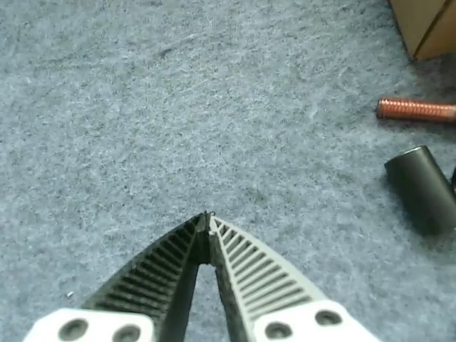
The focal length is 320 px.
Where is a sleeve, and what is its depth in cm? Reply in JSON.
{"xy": [421, 187], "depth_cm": 12.6}
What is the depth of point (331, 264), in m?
0.139
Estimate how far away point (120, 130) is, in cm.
17.7
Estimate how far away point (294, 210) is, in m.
0.147
